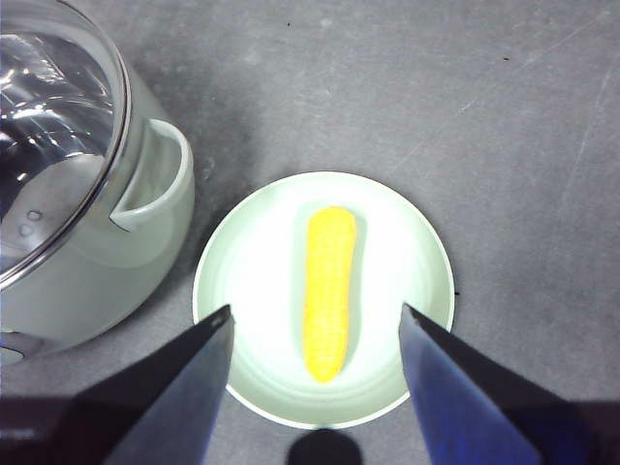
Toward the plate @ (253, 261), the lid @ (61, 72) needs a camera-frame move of 15 cm right, 15 cm down and 2 cm forward.
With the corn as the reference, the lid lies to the left in the picture.
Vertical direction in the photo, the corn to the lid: up.
